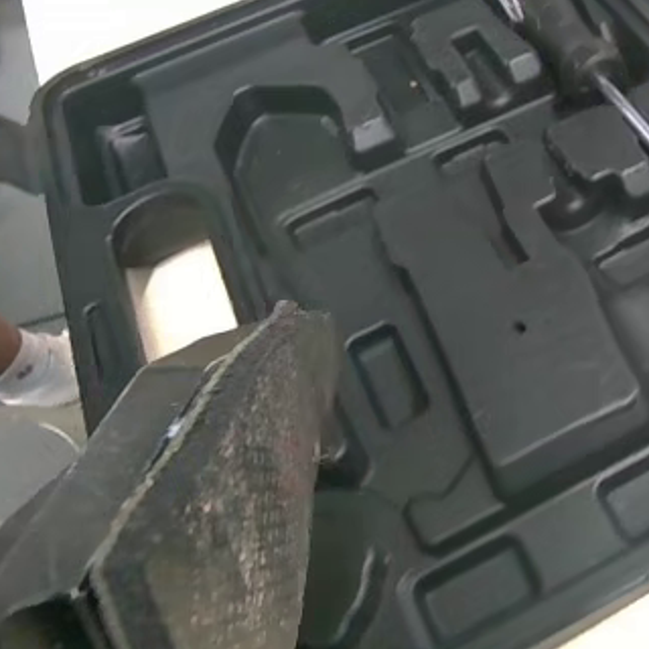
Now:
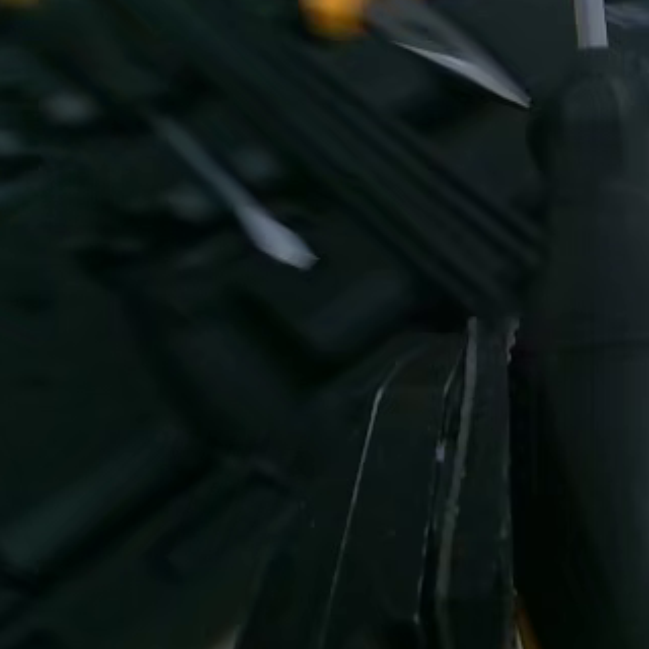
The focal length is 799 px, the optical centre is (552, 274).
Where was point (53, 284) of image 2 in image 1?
[520, 233]
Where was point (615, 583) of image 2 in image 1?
out of view
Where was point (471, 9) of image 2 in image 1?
out of view
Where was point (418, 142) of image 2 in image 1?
out of view
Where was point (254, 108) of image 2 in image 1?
out of view
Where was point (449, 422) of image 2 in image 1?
on the gripper
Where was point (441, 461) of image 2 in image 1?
on the gripper
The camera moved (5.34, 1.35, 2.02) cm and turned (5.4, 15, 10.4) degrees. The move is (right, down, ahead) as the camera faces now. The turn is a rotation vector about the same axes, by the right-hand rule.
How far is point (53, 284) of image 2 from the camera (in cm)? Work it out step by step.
In image 1: (520, 233)
Lens distortion: small
With the camera's turn undone = (520, 233) rotated by (-5.4, -15, -10.4) degrees = (304, 335)
Parallax in x = 304 - 53 = 251 px
Pixels from centre = 304 - 552 = -248 px
Depth = (focal length · move right - pixels from centre · move ahead) / parallax = (799 · 5.34 - (-248) · 2.02) / 251 = (4266.66 - (-500.96)) / 251 = 4767.62 / 251 = 19.0 cm
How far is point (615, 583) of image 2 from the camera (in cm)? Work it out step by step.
In image 1: out of view, so can't triangulate
Depth ≈ 6.3 cm
